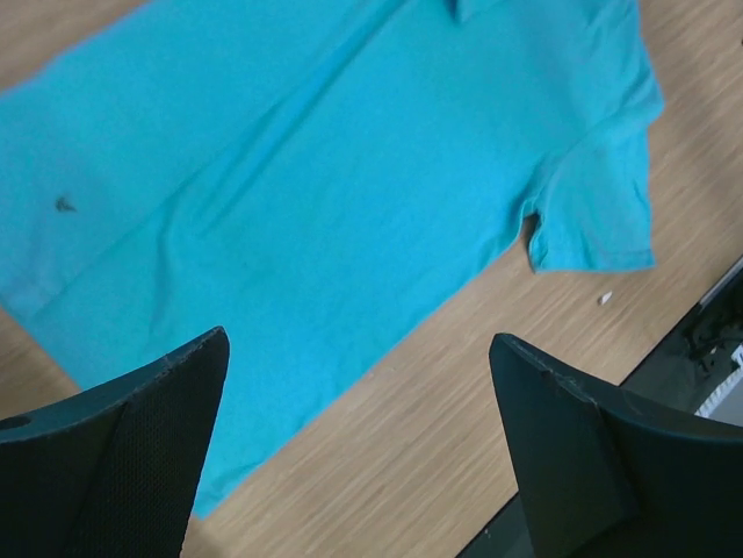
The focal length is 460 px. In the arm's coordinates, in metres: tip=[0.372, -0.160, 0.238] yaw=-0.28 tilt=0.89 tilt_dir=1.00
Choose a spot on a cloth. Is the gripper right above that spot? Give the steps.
Cloth: pixel (308, 214)
Where the gripper would land: (271, 294)
Error right in the picture ≈ 0.030 m
Error up in the picture ≈ 0.064 m
Picture right, in the arm's axes = (cos(yaw), sin(yaw)) = (cos(-0.28), sin(-0.28)) = (0.961, -0.276)
Picture up, in the arm's axes = (-sin(yaw), cos(yaw)) = (0.276, 0.961)
Move = error right × picture right + error up × picture up = 0.030 × (0.961, -0.276) + 0.064 × (0.276, 0.961) = (0.046, 0.053) m
New position = tip + move = (0.372, -0.160) + (0.046, 0.053) = (0.418, -0.107) m
Distance to move = √(0.046² + 0.053²) = 0.070 m
Lined up (within 0.02 m)? 0.070 ≥ 0.02, so no
